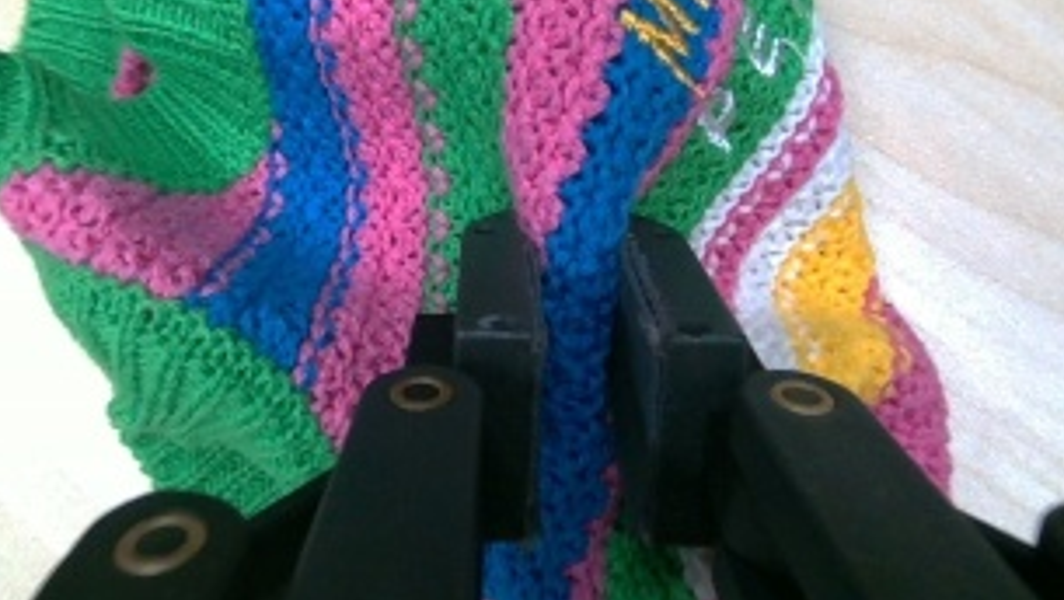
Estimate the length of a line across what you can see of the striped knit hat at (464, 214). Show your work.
Physical size ≈ 11.2 cm
Opposite edges: (5, 214), (859, 214)
Apparent size = 859 - 5 = 854 px
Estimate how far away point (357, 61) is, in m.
0.092
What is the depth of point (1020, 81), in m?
0.130
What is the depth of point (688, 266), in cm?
8.3
